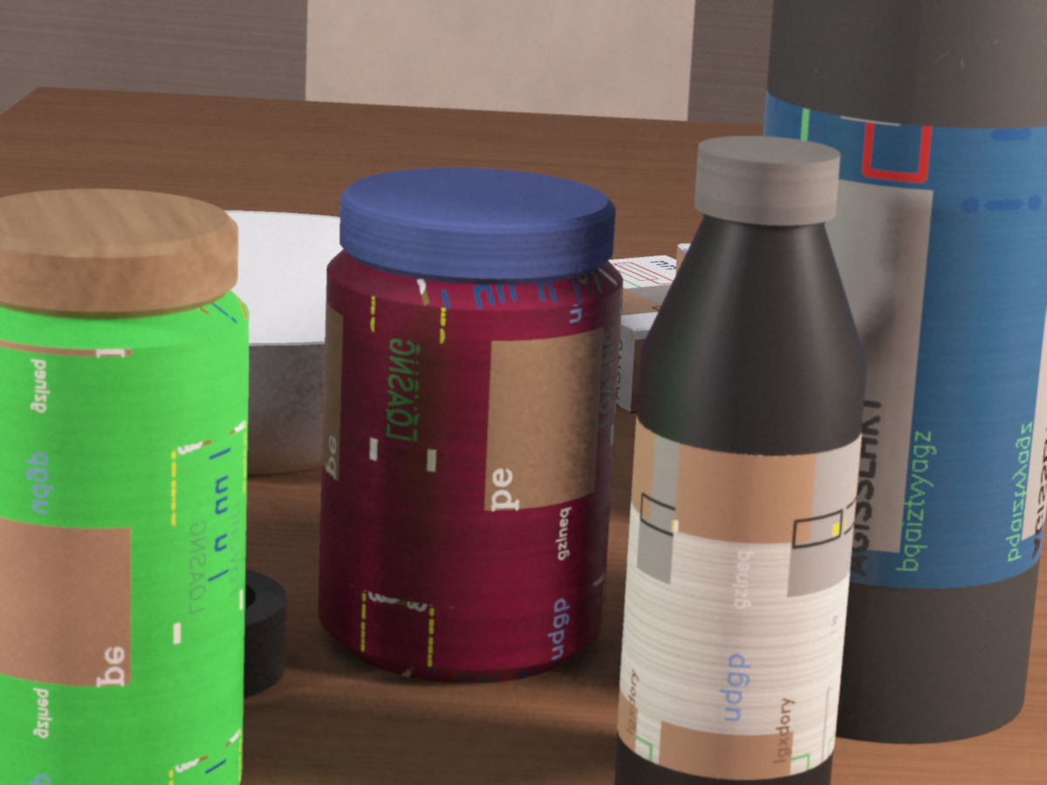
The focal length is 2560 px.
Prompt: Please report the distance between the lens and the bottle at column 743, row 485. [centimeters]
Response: 53.6

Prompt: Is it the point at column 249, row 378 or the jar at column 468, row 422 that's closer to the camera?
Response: jar at column 468, row 422

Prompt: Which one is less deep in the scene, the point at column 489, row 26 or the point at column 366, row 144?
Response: point at column 366, row 144

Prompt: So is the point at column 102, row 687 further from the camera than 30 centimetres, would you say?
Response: Yes

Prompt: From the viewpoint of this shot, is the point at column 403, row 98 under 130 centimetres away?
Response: No

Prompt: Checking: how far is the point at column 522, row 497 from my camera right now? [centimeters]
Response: 62.0

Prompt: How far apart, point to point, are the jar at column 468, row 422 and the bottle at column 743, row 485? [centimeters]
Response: 9.7

